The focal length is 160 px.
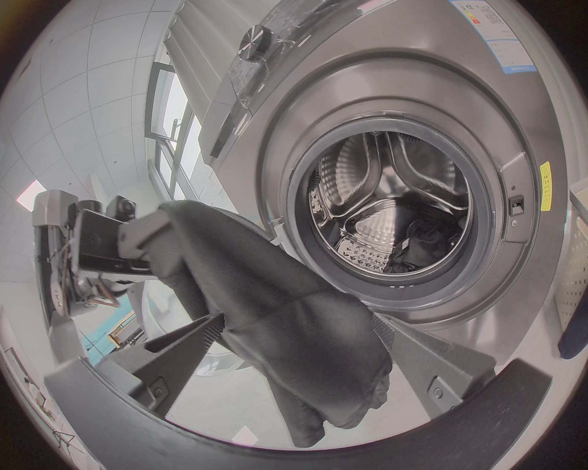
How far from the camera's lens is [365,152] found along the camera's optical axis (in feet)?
1.322

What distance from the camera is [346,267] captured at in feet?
1.167

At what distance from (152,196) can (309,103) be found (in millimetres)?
4094

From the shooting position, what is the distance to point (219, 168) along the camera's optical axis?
0.335m

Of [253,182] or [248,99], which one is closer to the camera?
[248,99]

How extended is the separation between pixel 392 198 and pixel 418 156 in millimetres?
142

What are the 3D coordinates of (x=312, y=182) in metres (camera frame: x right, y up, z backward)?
(0.033, 0.096, -0.287)

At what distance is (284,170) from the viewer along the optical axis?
25.4 cm

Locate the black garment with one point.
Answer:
[287, 319]

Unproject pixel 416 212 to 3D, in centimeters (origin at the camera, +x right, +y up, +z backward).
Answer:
(36.2, 6.5, -40.2)

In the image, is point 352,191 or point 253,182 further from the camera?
point 352,191

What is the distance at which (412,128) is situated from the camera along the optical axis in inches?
4.69

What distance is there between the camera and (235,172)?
30.7 centimetres

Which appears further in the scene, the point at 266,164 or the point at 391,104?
the point at 266,164

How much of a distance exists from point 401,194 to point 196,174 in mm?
2517

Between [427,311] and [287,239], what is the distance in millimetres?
306

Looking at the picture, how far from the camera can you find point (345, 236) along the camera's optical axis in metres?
0.590

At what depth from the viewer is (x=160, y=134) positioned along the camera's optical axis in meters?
1.899
